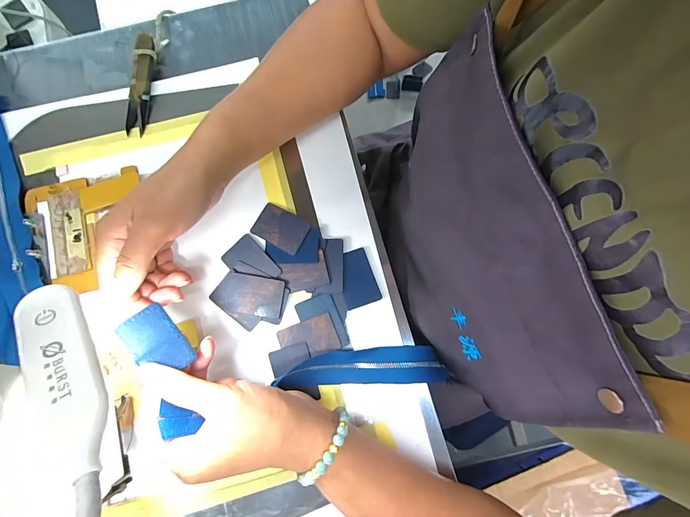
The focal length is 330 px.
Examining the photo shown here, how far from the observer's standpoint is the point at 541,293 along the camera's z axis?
0.200m

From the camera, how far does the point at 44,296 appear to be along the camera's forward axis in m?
0.173

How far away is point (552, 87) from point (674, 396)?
0.525 feet

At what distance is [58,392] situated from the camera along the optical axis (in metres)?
0.143

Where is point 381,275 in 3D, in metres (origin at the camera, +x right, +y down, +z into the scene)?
(0.034, 0.015, 0.320)

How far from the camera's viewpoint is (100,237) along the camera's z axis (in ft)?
0.744

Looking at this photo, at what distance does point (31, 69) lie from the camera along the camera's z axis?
33.9 centimetres

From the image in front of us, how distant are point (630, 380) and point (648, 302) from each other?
0.039 m

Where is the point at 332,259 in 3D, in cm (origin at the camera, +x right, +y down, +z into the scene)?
(-1.3, 0.0, 31.2)

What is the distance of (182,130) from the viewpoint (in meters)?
0.335

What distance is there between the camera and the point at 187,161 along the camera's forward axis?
0.241 meters

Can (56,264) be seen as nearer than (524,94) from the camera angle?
No

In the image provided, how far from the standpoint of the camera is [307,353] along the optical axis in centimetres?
29.6

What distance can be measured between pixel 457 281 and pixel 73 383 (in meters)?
0.230

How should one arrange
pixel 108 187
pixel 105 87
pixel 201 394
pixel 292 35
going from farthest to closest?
pixel 105 87
pixel 108 187
pixel 292 35
pixel 201 394

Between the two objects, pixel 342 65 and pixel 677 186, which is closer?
pixel 677 186

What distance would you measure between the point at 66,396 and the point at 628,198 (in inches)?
10.68

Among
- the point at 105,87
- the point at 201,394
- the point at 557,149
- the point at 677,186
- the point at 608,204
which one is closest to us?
the point at 677,186

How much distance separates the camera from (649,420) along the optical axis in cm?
16.6

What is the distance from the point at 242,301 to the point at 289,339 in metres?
0.055

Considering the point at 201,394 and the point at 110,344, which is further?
the point at 110,344

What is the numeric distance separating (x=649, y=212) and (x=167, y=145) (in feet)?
1.241

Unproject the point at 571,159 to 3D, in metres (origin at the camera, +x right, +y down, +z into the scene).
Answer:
(0.121, -0.053, 0.185)
